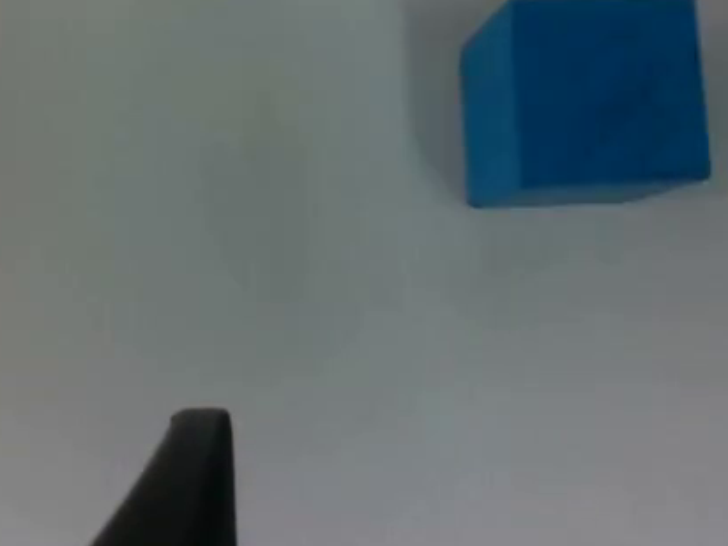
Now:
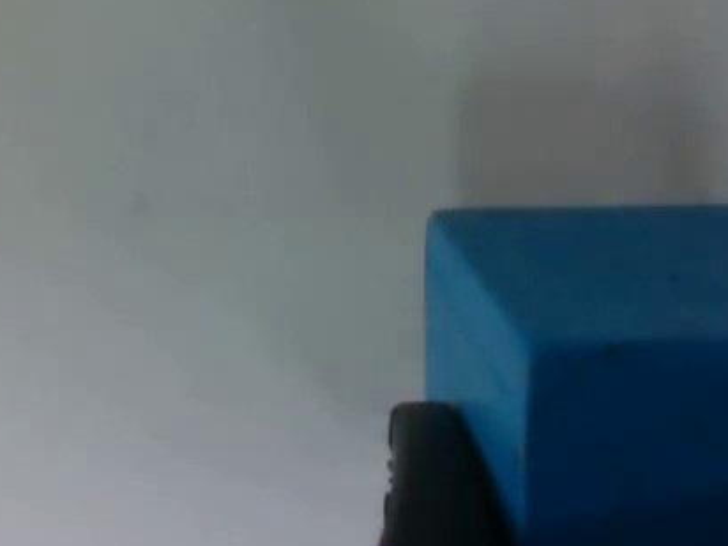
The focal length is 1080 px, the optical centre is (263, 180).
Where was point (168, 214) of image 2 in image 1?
[346, 80]
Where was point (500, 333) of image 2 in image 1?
[523, 31]
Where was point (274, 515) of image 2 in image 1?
[385, 243]
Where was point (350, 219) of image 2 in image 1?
[432, 89]
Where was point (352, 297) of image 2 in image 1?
[431, 129]
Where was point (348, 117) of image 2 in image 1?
[434, 40]
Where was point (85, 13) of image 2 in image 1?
out of view
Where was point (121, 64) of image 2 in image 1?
[332, 7]
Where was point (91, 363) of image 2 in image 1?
[300, 152]
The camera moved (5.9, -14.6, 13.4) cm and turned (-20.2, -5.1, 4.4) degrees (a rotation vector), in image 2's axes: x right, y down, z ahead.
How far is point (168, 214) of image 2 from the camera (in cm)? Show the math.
Same point in image 1: (346, 80)
Lens distortion: small
Without the rotation = (346, 80) rotated by (20.2, 5.1, -4.4) degrees = (434, -350)
Parallax in y = -350 - 214 = -564 px
Pixels from centre = -350 - 180 = -530 px
Depth = (focal length · move down - pixels from centre · move ahead) / parallax = (1080 · (-14.6) - (-530) · 13.4) / (-564) = (-15768 - (-7102)) / (-564) = -8666 / (-564) = 15.4 cm
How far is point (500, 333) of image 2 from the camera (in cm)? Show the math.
Same point in image 1: (523, 31)
Lens distortion: small
Without the rotation = (523, 31) rotated by (20.2, 5.1, -4.4) degrees = (638, -435)
Parallax in y = -435 - 333 = -768 px
Pixels from centre = -435 - 180 = -615 px
Depth = (focal length · move down - pixels from centre · move ahead) / parallax = (1080 · (-14.6) - (-615) · 13.4) / (-768) = (-15768 - (-8241)) / (-768) = -7527 / (-768) = 9.8 cm
